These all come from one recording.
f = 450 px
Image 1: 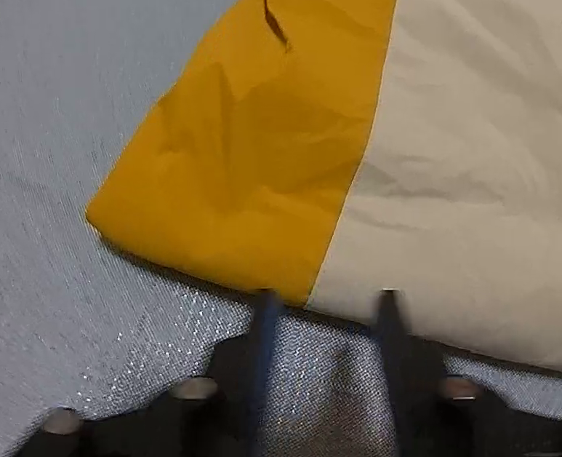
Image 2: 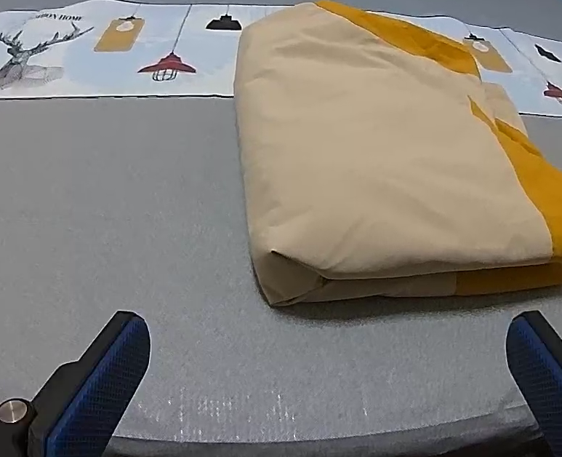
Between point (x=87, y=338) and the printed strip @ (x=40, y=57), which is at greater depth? printed strip @ (x=40, y=57)
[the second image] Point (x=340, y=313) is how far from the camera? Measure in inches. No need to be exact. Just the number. 13
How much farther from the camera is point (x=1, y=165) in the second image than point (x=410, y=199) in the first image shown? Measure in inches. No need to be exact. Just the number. 10
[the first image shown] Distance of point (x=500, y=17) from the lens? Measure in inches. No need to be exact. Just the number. 8
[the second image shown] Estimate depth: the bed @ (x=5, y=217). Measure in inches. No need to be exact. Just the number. 14
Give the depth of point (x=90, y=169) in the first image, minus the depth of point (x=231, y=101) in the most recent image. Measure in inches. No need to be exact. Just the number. -13
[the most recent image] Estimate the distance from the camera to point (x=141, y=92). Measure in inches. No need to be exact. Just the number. 20
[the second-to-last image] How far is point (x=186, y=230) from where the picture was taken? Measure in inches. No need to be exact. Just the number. 6
